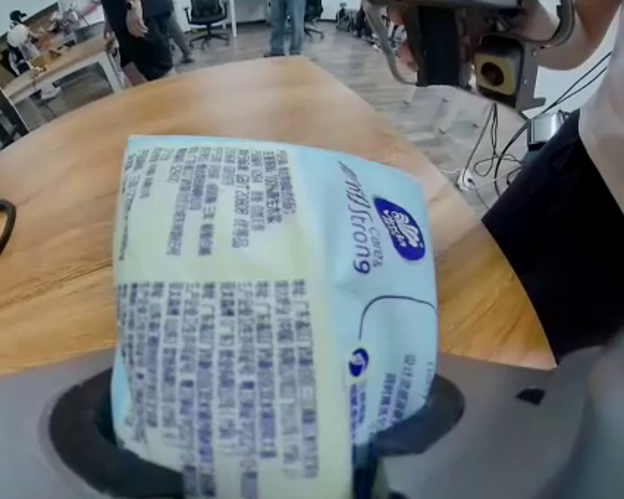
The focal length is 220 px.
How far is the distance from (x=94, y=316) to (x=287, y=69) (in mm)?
573

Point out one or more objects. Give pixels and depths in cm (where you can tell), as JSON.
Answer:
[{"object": "table", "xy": [62, 209], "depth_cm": 18.6}, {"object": "packet", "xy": [265, 328]}]

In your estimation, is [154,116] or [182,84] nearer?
[154,116]

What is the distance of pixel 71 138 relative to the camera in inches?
9.46

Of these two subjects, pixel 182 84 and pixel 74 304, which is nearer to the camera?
pixel 74 304

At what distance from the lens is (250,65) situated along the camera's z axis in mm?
409

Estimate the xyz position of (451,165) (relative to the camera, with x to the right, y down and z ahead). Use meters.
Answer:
(1.017, -0.573, 1.457)

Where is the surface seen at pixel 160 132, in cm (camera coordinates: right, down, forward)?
(-23.5, -18.7, 27.1)

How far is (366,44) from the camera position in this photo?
2695mm

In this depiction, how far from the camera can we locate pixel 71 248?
16.9cm

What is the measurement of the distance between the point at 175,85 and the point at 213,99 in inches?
5.00

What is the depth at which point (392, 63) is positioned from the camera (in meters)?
0.133

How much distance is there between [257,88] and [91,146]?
0.333 metres

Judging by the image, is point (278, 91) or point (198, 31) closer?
point (278, 91)

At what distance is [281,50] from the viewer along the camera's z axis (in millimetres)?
1928

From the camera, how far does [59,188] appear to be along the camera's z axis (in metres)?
0.197

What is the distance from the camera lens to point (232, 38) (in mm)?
2329

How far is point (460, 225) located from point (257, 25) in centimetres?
481.5
